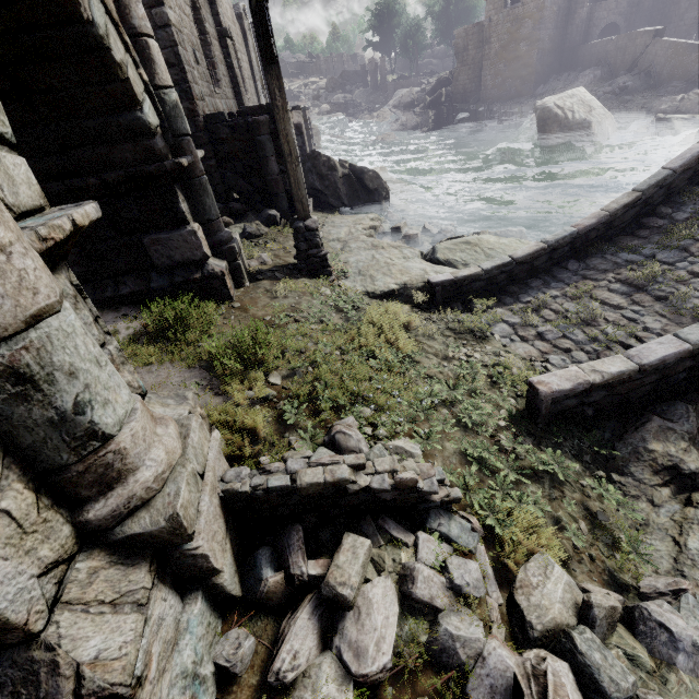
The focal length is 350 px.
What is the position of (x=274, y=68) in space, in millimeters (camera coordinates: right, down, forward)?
(-1314, -4941, 6141)

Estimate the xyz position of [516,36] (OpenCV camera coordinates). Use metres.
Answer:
(15.59, -29.29, 32.72)

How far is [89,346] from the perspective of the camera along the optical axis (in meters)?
1.93

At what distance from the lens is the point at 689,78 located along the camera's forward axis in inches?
910

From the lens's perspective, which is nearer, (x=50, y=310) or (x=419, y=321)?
(x=50, y=310)

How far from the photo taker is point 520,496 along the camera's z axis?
3.70 metres

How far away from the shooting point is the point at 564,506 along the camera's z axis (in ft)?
13.0

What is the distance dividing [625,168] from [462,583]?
79.9ft

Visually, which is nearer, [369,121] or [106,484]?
[106,484]

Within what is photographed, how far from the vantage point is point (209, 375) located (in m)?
4.95

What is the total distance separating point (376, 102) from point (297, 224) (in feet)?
210

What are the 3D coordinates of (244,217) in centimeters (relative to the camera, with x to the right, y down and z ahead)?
(-311, -388, 1030)

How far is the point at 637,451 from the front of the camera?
455cm

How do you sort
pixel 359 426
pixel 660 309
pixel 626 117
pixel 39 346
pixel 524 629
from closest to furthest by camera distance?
1. pixel 39 346
2. pixel 524 629
3. pixel 359 426
4. pixel 660 309
5. pixel 626 117

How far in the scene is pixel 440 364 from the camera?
19.1 feet

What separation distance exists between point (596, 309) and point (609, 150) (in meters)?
23.0

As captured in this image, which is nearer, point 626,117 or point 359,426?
point 359,426

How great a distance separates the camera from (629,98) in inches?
993

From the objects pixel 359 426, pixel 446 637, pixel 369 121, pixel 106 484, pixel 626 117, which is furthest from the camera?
pixel 369 121

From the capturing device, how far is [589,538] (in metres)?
3.75

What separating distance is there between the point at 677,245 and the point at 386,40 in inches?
3601

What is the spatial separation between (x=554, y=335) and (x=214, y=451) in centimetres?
609

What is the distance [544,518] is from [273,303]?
5.31 metres
